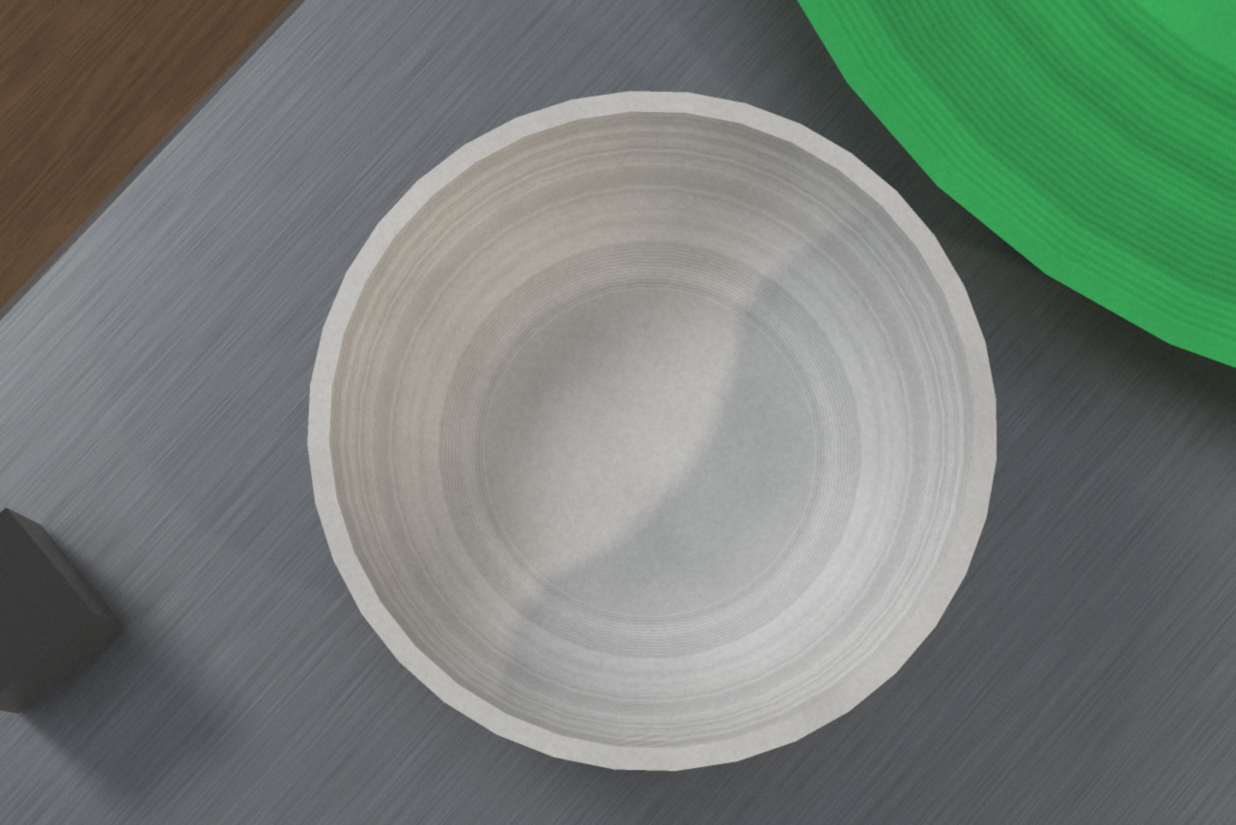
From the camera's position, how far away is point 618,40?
0.351 metres

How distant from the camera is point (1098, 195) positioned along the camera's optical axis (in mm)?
330

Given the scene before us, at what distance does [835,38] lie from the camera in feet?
1.076

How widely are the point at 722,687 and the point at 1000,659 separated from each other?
0.145ft

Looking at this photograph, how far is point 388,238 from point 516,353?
0.032m

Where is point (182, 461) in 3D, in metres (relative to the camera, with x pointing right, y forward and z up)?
(-0.065, 0.340, -0.007)

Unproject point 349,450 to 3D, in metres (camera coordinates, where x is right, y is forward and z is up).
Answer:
(-0.037, 0.317, -0.005)

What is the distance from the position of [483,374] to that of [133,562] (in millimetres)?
59

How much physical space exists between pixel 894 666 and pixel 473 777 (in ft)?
0.218

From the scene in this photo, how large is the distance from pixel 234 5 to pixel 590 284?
3.370 ft

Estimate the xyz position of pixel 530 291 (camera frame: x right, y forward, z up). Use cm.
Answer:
(-1.3, 33.7, 1.8)

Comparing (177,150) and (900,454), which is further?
(177,150)

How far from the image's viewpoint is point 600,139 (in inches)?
12.77

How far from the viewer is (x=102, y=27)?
1317 mm

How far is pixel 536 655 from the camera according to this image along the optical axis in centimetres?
32.3

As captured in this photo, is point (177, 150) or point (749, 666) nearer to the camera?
point (749, 666)

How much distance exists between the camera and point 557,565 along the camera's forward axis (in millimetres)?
333

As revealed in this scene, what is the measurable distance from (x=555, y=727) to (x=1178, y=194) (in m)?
0.120

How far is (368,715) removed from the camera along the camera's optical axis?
33.3 cm

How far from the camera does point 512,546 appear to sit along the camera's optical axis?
0.333m
